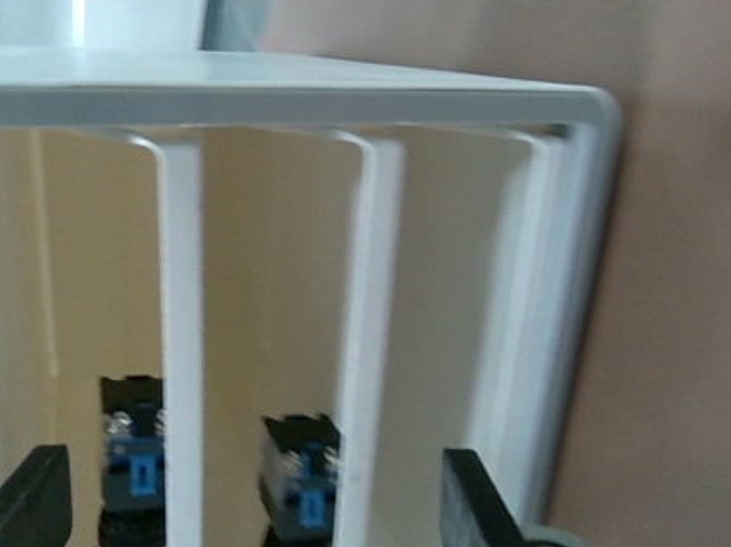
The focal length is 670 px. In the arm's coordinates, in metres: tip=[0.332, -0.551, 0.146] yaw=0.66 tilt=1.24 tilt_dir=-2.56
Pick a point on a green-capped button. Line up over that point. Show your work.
Green-capped button: at (301, 513)
Going straight down, the gripper lands at: (699, 419)
Error right in the picture ≈ -0.104 m
Error up in the picture ≈ -0.056 m
Picture right, in the arm's axes = (cos(yaw), sin(yaw)) = (cos(0.66), sin(0.66)) = (0.790, 0.613)
Picture up, in the arm's axes = (-sin(yaw), cos(yaw)) = (-0.613, 0.790)
Move = error right × picture right + error up × picture up = -0.104 × (0.790, 0.613) + (-0.056) × (-0.613, 0.790) = (-0.048, -0.108) m
Goal = tip + move = (0.332, -0.551) + (-0.048, -0.108) = (0.284, -0.659) m
Distance to move = √((-0.048)² + (-0.108)²) = 0.118 m
Lined up before moving (within 0.02 m)? 0.118 ≥ 0.02, so no
